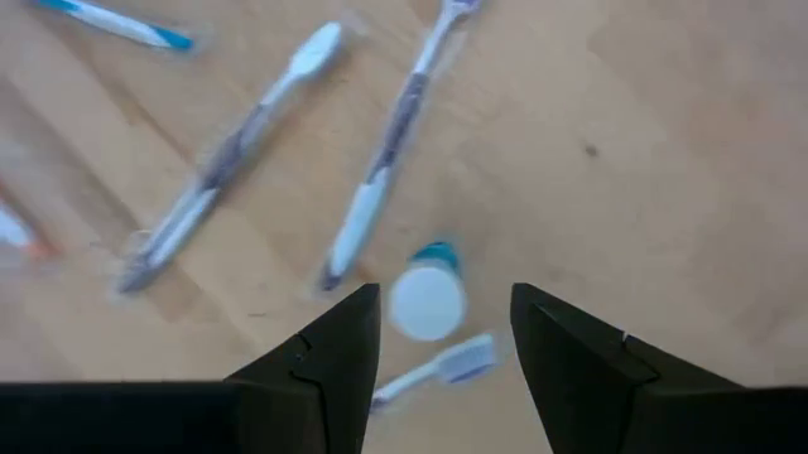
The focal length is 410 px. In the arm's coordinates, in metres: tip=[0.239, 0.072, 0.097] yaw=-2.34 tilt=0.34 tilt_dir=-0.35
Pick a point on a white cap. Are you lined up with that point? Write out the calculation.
White cap: at (427, 294)
Going straight down, the gripper lands at: (449, 281)
Error right in the image ≈ -0.007 m
Error up in the image ≈ -0.004 m
Image right, in the arm's axes = (cos(yaw), sin(yaw)) = (cos(-2.34), sin(-2.34)) = (-0.696, -0.718)
Image up, in the arm's axes = (-sin(yaw), cos(yaw)) = (0.718, -0.696)
Move = error right · image right + error up · image up = -0.007 · (-0.696, -0.718) + (-0.004) · (0.718, -0.696) = (0.002, 0.008) m
New position = tip + move = (0.239, 0.072) + (0.002, 0.008) = (0.241, 0.080) m
Distance to move = √(0.002² + 0.008²) = 0.008 m
Lined up (within 0.02 m)? 0.008 < 0.02, so yes
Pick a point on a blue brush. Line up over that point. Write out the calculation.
Blue brush: at (147, 33)
Going straight down, the gripper lands at: (449, 281)
Error right in the image ≈ -0.168 m
Error up in the image ≈ 0.120 m
Image right, in the arm's axes = (cos(yaw), sin(yaw)) = (cos(-2.34), sin(-2.34)) = (-0.696, -0.718)
Image up, in the arm's axes = (-sin(yaw), cos(yaw)) = (0.718, -0.696)
Move = error right · image right + error up · image up = -0.168 · (-0.696, -0.718) + 0.120 · (0.718, -0.696) = (0.203, 0.037) m
New position = tip + move = (0.239, 0.072) + (0.203, 0.037) = (0.442, 0.109) m
Distance to move = √(0.203² + 0.037²) = 0.206 m
Lined up before the move (within 0.02 m)? 0.206 ≥ 0.02, so no
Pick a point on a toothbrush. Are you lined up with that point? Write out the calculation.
Toothbrush: at (312, 57)
Going straight down, the gripper lands at: (449, 281)
Error right in the image ≈ -0.075 m
Error up in the image ≈ 0.103 m
Image right, in the arm's axes = (cos(yaw), sin(yaw)) = (cos(-2.34), sin(-2.34)) = (-0.696, -0.718)
Image up, in the arm's axes = (-sin(yaw), cos(yaw)) = (0.718, -0.696)
Move = error right · image right + error up · image up = -0.075 · (-0.696, -0.718) + 0.103 · (0.718, -0.696) = (0.126, -0.018) m
New position = tip + move = (0.239, 0.072) + (0.126, -0.018) = (0.365, 0.054) m
Distance to move = √(0.126² + (-0.018)²) = 0.127 m
Lined up (within 0.02 m)? 0.127 ≥ 0.02, so no
